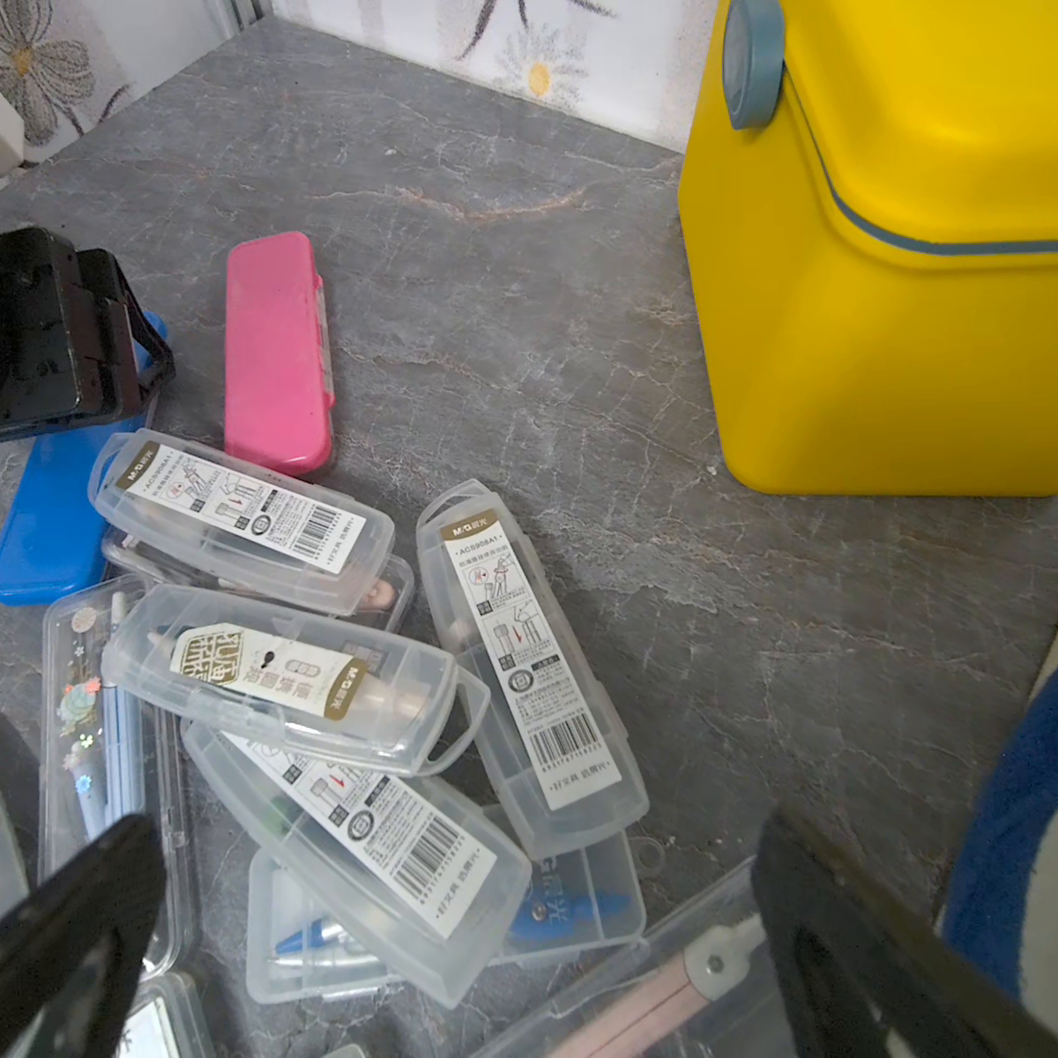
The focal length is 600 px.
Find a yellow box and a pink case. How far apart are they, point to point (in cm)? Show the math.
Yellow box: pixel (984, 244), depth ≈ 15.1 cm
Pink case: pixel (279, 391), depth ≈ 30.6 cm
Offset in the image plane ≈ 22.2 cm
Depth offset = 30.6 - 15.1 = 15.5 cm
Total distance = sqrt(offset in the image plane^2 + depth offset^2) = sqrt(22.2^2 + 15.5^2) = 27.1 cm
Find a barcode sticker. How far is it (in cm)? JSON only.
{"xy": [431, 861], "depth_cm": 16.9}
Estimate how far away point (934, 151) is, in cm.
14.4
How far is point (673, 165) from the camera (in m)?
0.397
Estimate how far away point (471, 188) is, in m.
0.407
